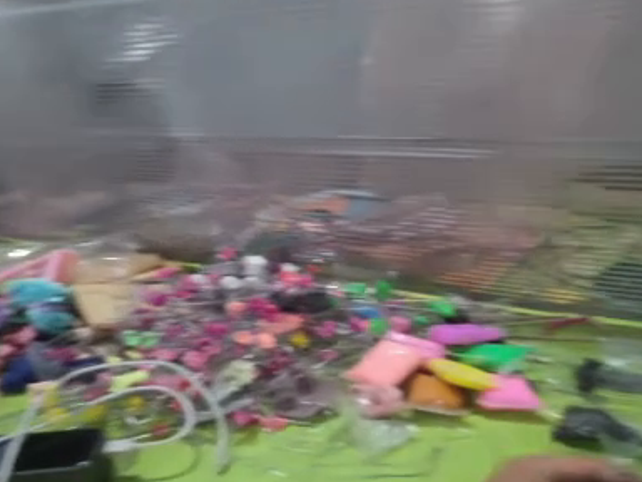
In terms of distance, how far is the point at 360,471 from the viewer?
1.245 feet

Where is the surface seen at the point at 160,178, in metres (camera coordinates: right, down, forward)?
(-0.452, -0.223, 1.538)

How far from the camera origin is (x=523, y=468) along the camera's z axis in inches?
11.20

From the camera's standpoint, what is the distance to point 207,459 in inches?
15.53

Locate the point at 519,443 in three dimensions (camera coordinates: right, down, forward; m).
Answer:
(0.168, 0.225, 0.415)

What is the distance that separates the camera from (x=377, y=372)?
0.498m

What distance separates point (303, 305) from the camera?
57.2cm

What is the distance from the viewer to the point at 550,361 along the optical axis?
21.81 inches

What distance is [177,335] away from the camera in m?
0.515

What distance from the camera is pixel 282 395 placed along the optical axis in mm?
479

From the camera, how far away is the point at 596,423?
0.422 meters

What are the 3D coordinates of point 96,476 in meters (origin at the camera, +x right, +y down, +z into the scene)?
(-0.168, 0.233, 0.354)
